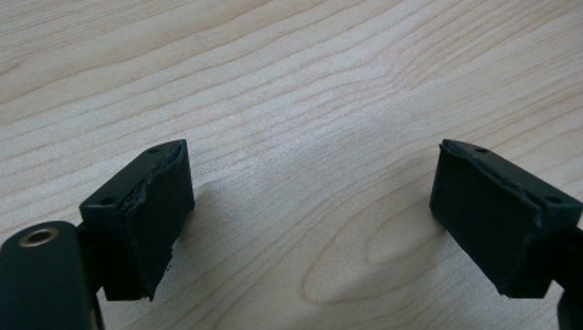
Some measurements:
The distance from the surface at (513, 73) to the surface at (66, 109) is 17.5 centimeters.
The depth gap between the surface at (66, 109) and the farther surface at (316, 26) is 2.1 centimeters.
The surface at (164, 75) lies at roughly 12.3 centimeters from the camera.
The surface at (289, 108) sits 11.7 centimeters from the camera.
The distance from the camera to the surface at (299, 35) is 13.3 centimeters.
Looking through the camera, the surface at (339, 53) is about 12.9 centimeters away.
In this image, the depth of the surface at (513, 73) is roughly 12.6 centimeters.
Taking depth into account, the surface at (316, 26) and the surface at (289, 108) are 4.5 centimeters apart.
